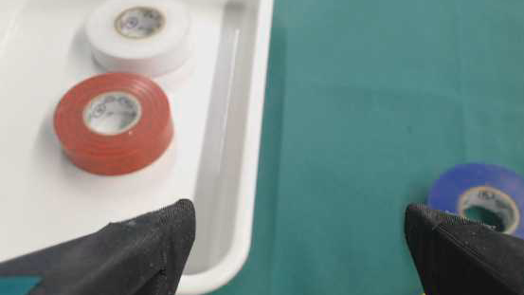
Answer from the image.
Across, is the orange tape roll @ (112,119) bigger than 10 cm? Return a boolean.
False

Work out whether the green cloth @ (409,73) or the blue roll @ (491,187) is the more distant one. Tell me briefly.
The more distant is the green cloth.

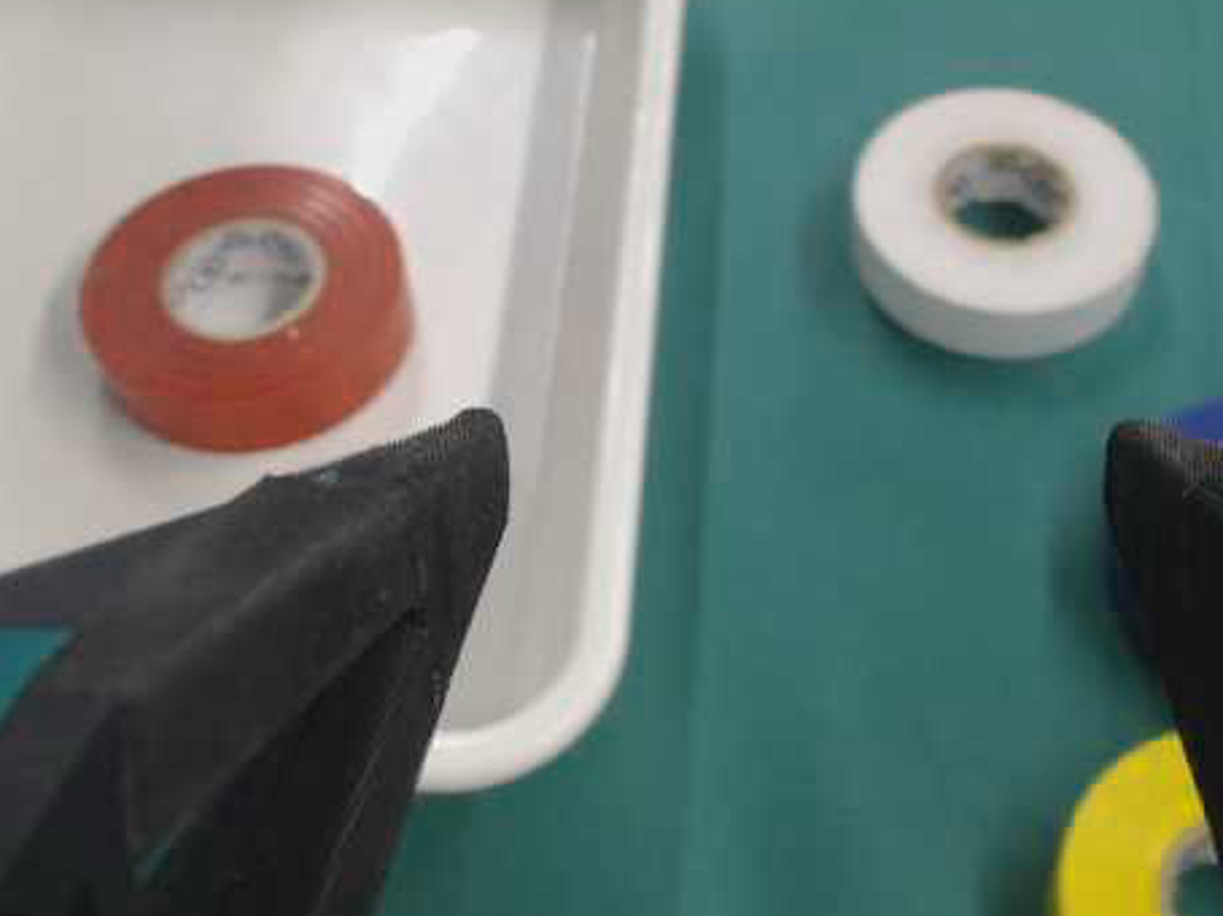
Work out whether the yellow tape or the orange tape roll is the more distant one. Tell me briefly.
The more distant is the orange tape roll.

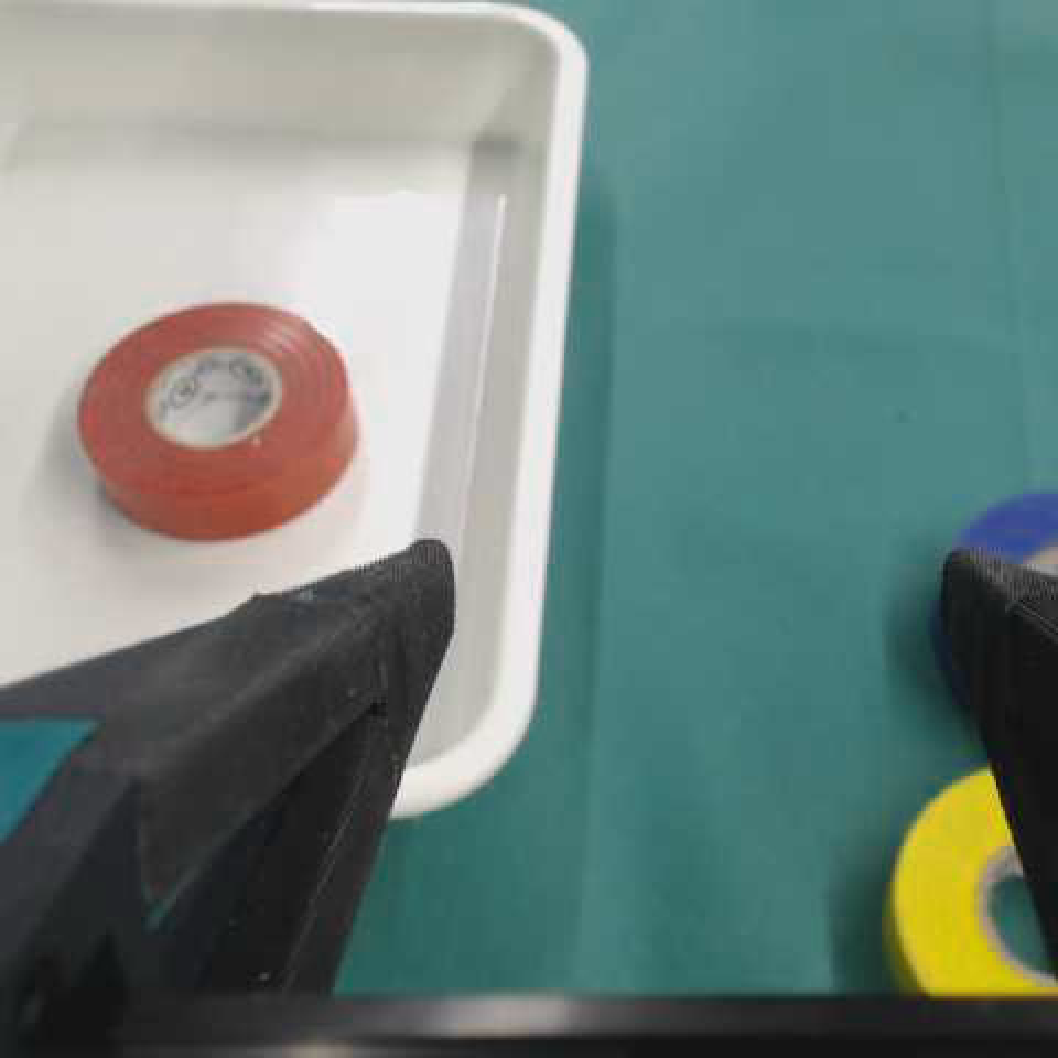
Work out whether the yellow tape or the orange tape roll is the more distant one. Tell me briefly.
The more distant is the orange tape roll.

